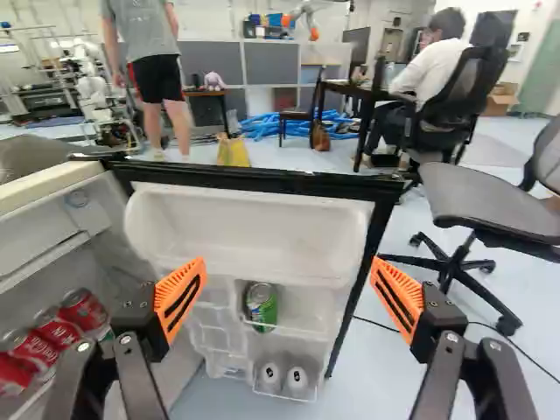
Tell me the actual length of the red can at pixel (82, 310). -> I make the red can at pixel (82, 310) about 4.3 in.
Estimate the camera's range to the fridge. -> I'd say 17.7 in.
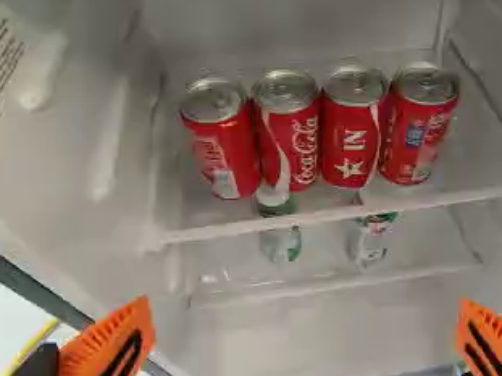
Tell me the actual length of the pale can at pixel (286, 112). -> I make the pale can at pixel (286, 112) about 4.3 in.
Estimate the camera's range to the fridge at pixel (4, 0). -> I'd say 7.9 in.
